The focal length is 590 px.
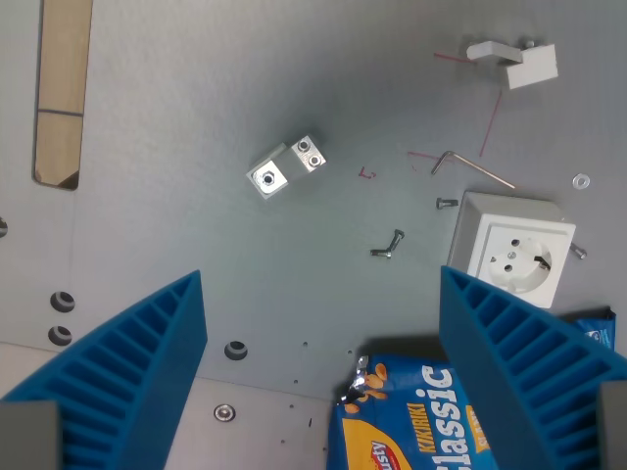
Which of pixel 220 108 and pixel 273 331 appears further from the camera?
pixel 273 331

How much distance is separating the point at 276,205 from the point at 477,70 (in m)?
0.16

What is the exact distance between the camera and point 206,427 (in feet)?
1.65

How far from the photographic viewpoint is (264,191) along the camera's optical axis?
1.308 ft

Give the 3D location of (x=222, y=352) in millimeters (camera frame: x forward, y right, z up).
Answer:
(474, -73, -82)

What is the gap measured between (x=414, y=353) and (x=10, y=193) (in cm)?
32.2

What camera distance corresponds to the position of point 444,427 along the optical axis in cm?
41.5

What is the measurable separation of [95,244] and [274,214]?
0.13m

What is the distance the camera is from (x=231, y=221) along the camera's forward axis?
428 mm

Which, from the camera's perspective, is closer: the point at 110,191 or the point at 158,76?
the point at 158,76

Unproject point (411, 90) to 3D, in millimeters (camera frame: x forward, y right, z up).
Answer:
(390, 63, 104)

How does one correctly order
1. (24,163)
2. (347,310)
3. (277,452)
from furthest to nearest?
(277,452) → (347,310) → (24,163)

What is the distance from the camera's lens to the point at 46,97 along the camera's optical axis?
39.2cm

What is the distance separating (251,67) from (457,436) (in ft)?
0.93

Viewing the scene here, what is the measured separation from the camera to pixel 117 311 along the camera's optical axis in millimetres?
458

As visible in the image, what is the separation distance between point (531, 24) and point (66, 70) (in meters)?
0.30

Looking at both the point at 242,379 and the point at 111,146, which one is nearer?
the point at 111,146

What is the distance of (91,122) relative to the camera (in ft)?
1.31

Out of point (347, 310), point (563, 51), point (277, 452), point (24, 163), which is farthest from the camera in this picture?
point (277, 452)

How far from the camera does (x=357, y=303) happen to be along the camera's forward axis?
17.97 inches

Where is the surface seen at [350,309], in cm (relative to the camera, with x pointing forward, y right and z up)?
(45.9, 2.7, -4.7)

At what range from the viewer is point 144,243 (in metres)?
0.43

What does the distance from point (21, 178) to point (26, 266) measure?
0.224 feet
